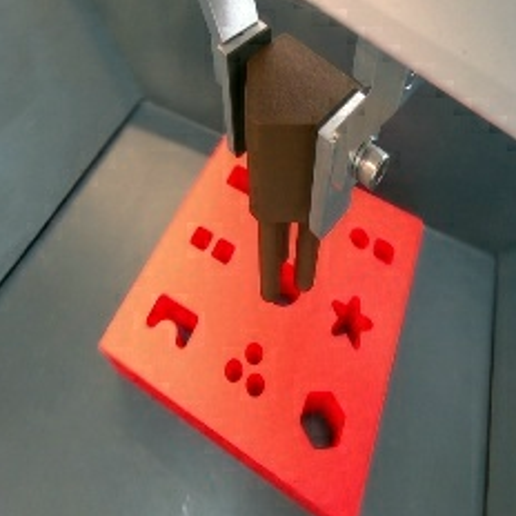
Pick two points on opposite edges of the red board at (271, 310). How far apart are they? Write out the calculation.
True size ≈ 22.9 cm
Edge pixels: (159, 243), (388, 380)
Size in pixels = √((388 − 159)² + (380 − 243)²) = 267 px
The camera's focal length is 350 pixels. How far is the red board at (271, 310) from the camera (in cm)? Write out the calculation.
Depth = focal length × true size ÷ size in pixels = 350 × 22.9 ÷ 267 = 30.0 cm
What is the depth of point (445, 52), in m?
0.07
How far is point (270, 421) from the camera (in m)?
0.27
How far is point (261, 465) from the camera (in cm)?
26.2
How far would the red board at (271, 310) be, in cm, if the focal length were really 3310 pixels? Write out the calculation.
Depth = focal length × true size ÷ size in pixels = 3310 × 22.9 ÷ 267 = 283.9 cm
